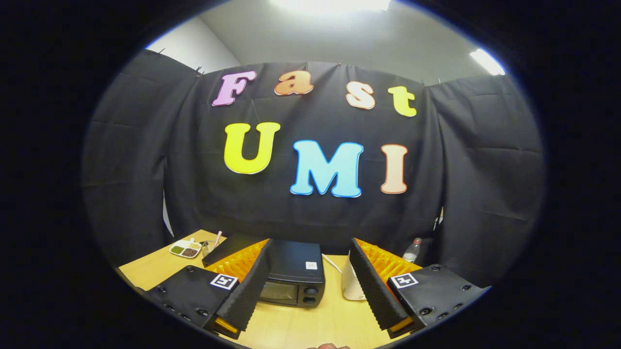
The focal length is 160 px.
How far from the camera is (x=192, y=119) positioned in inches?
29.05

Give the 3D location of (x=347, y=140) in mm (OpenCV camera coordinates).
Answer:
(171, -222, 799)

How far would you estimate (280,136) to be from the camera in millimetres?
785

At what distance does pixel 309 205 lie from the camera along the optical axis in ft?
2.541

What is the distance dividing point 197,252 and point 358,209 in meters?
0.835

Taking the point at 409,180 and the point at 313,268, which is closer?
the point at 313,268

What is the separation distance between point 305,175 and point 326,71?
0.815m

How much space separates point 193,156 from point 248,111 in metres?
0.465

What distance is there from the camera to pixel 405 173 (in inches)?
31.77

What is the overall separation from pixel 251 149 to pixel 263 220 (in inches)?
17.21

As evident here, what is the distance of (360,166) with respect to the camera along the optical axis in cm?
79.8

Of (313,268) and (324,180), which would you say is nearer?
(313,268)

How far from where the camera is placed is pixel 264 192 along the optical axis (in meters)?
0.763

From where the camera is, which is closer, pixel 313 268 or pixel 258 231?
pixel 313 268

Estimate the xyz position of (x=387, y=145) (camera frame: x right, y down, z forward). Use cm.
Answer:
(41.4, -20.6, 80.3)

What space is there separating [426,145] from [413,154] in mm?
127

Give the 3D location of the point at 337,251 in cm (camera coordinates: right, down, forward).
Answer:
(12.5, 47.5, 76.9)

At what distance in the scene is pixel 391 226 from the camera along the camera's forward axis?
79.8 centimetres

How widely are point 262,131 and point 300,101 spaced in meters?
0.296

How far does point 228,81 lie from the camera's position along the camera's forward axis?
0.777 metres

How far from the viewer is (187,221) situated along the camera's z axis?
69.1 cm
